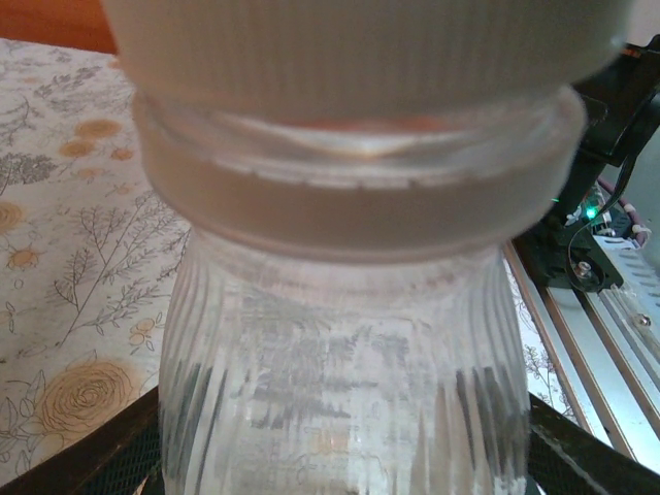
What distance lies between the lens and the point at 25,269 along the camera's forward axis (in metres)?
0.25

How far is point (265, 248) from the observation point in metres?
0.21

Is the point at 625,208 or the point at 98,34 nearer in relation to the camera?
the point at 625,208

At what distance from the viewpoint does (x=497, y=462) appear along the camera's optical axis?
0.08m

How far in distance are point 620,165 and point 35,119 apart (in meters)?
0.51

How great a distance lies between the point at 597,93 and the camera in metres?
0.27

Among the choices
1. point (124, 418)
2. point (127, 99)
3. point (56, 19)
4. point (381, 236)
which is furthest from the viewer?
point (56, 19)

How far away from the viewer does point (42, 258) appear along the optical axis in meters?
0.26

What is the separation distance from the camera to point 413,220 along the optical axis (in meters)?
0.21

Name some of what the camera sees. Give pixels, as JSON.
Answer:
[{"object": "clear bottle", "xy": [340, 340]}]

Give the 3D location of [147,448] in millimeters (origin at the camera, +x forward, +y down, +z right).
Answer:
(66, 33, -30)

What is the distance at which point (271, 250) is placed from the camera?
207 mm

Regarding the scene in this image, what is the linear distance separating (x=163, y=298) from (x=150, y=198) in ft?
0.35

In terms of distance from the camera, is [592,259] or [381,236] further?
[592,259]

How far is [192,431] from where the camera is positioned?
85 mm

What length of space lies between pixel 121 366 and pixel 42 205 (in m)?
0.16

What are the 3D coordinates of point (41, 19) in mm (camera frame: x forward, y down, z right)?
(552, -315, -400)

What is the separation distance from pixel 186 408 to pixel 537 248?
31.1cm
